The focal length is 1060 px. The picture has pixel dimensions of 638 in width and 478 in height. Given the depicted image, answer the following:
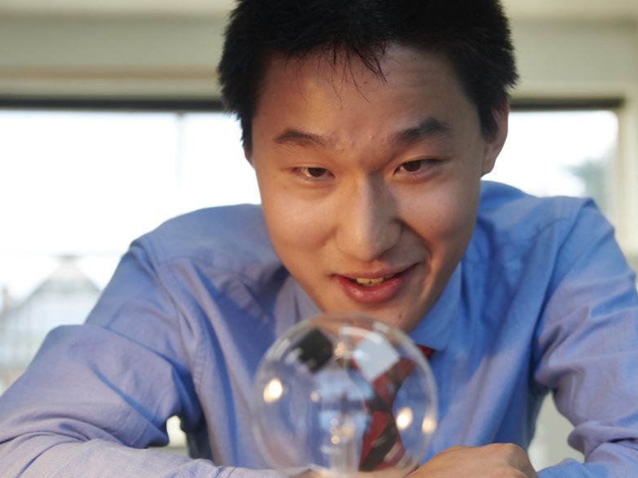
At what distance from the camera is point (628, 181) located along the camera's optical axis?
17.1 feet

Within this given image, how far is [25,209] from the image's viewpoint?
5.17 m

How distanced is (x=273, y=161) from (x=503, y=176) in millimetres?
4270

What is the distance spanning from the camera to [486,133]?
1.17 metres

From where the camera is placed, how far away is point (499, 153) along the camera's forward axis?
124 centimetres

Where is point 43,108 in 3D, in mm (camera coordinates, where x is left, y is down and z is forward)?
(1363, -646, 5358)

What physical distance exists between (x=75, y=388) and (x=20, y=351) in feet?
13.4

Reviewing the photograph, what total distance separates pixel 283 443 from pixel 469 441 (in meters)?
0.66

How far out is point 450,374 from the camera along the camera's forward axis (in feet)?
3.99

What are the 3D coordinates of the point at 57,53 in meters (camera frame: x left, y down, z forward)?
(1.24, -0.88, 5.15)

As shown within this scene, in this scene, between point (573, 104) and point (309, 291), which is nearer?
point (309, 291)

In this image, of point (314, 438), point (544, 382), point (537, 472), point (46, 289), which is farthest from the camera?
point (46, 289)

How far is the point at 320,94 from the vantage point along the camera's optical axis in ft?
3.30

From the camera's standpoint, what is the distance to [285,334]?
22.3 inches

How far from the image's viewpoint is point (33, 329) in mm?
4996

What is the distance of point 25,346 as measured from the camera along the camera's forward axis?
497 cm

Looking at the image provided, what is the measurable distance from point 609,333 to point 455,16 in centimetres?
38

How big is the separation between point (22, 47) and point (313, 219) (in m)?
4.44

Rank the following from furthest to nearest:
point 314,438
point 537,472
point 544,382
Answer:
point 544,382 → point 537,472 → point 314,438

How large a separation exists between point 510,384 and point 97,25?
436cm

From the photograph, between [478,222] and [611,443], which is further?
[478,222]

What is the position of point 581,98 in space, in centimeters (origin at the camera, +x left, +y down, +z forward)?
(-132, -71, 525)

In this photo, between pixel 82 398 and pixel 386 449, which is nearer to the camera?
pixel 386 449
